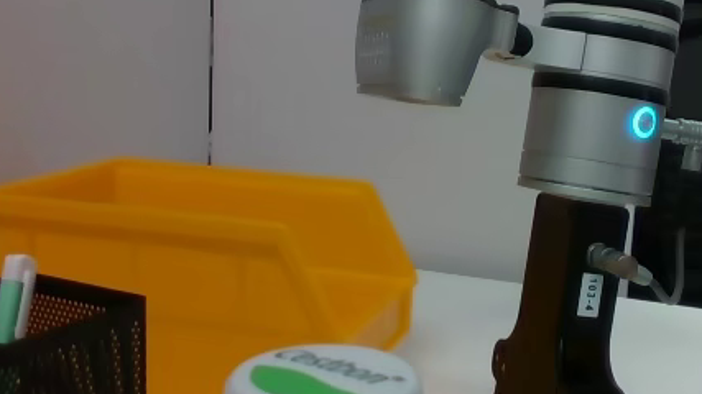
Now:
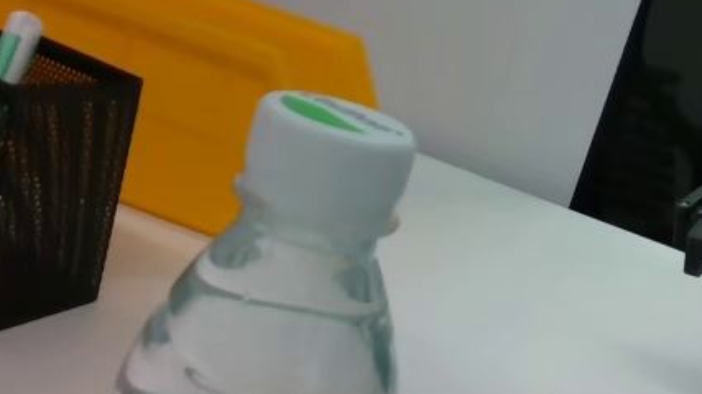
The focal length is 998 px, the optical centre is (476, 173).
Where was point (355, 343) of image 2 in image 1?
out of view
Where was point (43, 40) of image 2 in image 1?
[41, 280]
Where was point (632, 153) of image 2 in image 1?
[680, 211]
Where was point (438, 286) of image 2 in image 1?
out of view
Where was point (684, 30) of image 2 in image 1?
[701, 77]
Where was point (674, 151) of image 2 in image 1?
out of view
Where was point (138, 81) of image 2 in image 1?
[142, 299]
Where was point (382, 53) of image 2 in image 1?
[403, 182]
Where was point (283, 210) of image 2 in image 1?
out of view
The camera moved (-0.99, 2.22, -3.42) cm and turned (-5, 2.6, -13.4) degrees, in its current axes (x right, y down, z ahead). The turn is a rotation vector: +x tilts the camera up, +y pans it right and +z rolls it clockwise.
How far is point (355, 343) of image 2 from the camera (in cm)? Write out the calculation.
In image 1: out of view, so can't triangulate
Estimated depth ≈ 19.9 cm
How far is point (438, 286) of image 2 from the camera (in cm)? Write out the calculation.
In image 1: out of view, so can't triangulate
Estimated depth ≈ 61.0 cm
